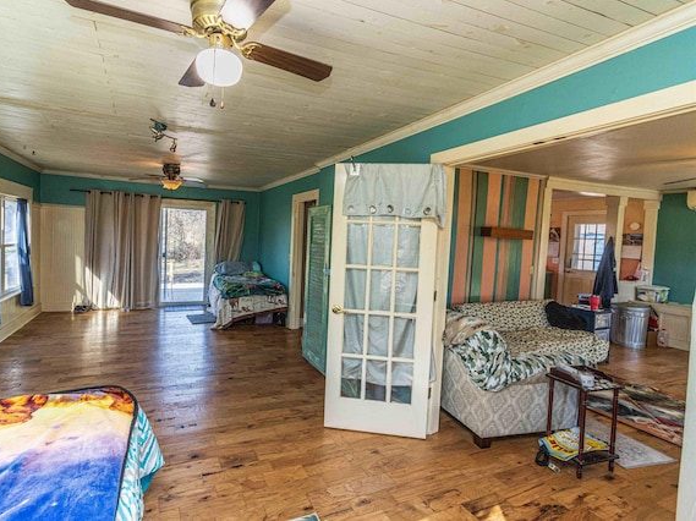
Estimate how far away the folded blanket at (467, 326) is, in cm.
298.4
